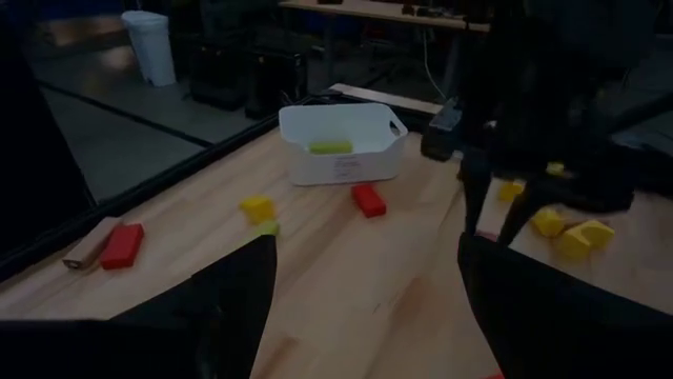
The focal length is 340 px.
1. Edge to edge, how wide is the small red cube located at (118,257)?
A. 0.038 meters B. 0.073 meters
A
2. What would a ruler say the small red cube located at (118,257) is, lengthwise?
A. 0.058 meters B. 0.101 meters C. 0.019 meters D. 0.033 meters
A
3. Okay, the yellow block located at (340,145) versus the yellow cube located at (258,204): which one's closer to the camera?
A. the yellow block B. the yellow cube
B
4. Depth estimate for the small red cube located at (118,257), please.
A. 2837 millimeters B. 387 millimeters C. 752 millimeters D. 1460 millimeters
B
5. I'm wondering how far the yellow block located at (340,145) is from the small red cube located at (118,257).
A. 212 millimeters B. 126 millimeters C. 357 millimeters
C
